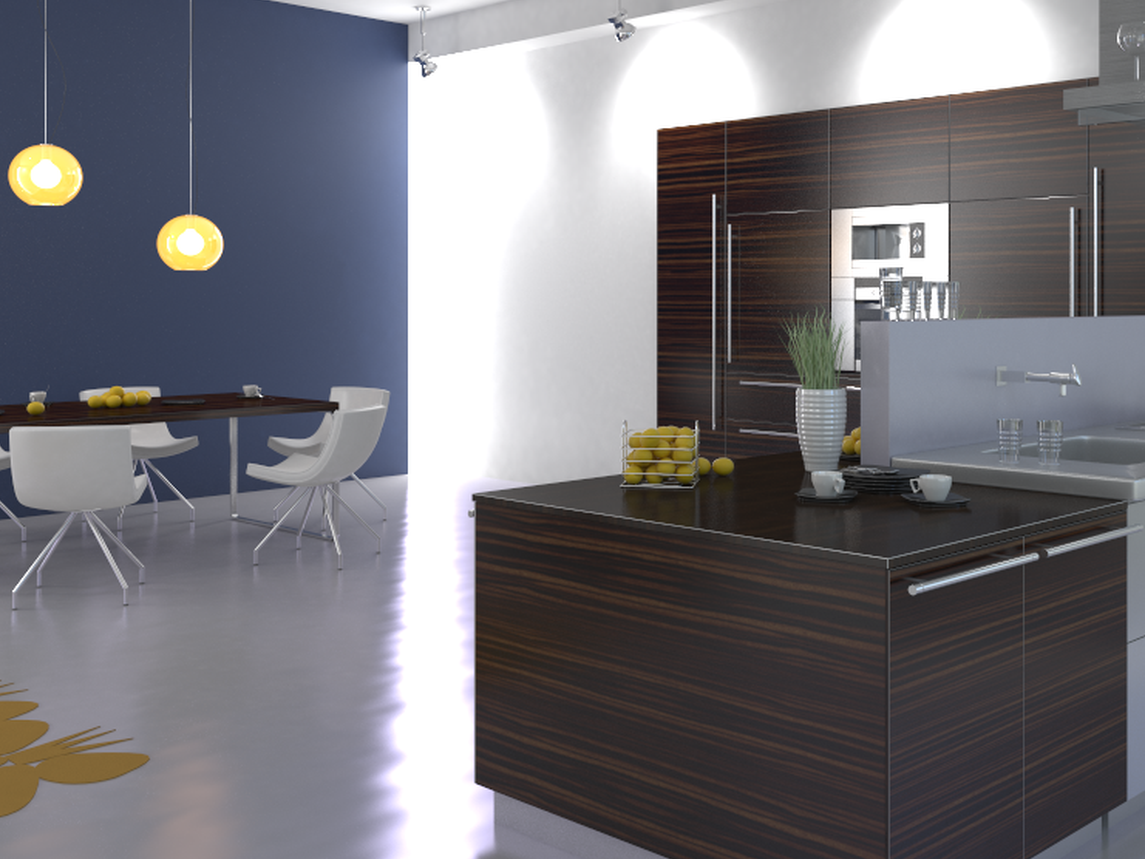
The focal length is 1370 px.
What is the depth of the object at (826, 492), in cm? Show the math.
Edges: (797, 491), (857, 493)
True size ≈ 15.4 cm
Size in the image = √((857 - 797)² + (493 - 491)²) = 60 px
Distance from the camera = focal length · true size / size in the image = 1370 · 15.4 / 60 = 351.6 cm
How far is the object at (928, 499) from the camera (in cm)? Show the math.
Edges: (901, 495), (969, 500)
True size ≈ 17.1 cm
Size in the image = √((969 - 901)² + (500 - 495)²) = 68 px
Distance from the camera = focal length · true size / size in the image = 1370 · 17.1 / 68 = 344.5 cm
